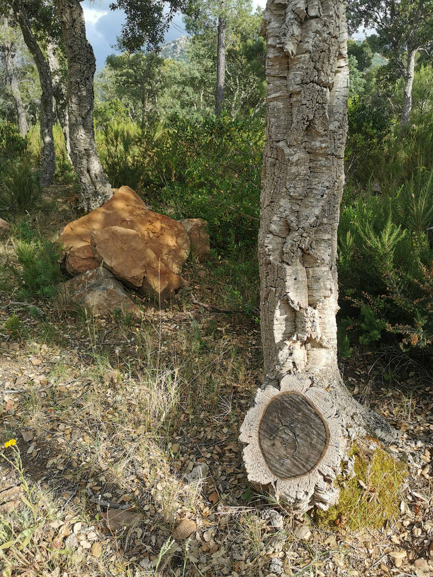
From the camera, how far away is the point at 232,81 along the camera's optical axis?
21453 millimetres

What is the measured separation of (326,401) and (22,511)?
1.59 metres

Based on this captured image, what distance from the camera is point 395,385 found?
249 cm

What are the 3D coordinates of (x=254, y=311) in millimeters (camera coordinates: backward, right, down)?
(-3184, 336, 203)

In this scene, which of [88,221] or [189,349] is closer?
[189,349]

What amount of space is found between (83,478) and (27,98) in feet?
91.9

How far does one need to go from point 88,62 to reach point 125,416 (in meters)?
4.50

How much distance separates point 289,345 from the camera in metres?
1.94

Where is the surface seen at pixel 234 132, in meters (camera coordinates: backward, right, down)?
(-4.53, 0.23, -1.98)

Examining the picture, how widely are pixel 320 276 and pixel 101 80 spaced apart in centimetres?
4841

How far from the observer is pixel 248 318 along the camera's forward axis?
126 inches

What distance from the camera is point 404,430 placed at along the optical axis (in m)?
2.14

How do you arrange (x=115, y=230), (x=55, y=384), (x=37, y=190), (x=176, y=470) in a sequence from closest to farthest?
(x=176, y=470) → (x=55, y=384) → (x=115, y=230) → (x=37, y=190)

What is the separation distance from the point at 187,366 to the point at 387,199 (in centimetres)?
244

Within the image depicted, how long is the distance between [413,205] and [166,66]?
1115 inches

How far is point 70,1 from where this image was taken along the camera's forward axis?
4.27 m

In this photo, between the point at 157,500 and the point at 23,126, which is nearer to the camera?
the point at 157,500

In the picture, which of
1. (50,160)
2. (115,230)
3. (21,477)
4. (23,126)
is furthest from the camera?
(23,126)

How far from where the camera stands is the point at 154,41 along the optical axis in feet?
20.5

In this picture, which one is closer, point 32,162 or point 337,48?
point 337,48

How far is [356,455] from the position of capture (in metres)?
1.78

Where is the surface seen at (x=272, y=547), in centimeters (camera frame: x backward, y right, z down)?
(-162, 25, 117)

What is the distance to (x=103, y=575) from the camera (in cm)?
155
